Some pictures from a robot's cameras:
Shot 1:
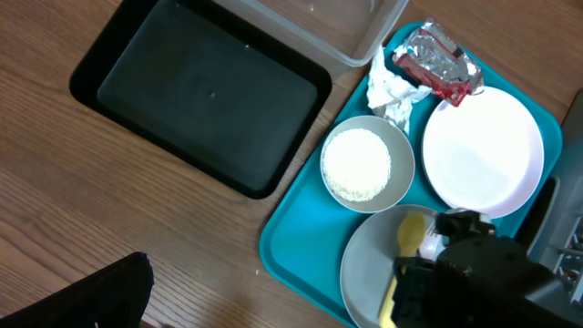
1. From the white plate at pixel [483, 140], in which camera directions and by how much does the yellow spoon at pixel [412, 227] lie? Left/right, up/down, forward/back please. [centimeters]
Left: 11.7 centimeters; down: 12.0 centimeters; back: 3.0 centimeters.
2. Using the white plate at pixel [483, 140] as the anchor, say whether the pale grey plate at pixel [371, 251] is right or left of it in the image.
Left.
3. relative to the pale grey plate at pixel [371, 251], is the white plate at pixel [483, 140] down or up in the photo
Up.
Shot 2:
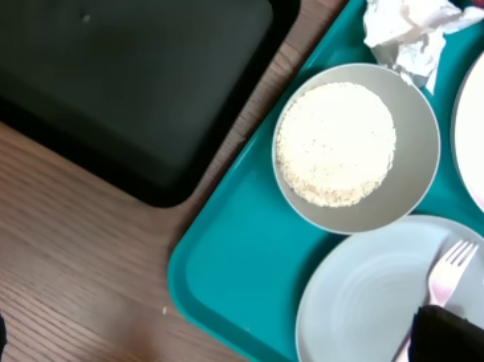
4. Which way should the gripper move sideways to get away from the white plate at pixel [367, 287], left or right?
Left.
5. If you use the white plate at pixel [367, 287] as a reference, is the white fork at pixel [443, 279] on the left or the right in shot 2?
Right.
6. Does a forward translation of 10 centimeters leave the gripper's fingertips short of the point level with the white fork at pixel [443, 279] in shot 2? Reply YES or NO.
YES.
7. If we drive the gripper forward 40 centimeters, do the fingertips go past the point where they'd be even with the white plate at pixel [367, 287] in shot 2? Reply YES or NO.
YES.
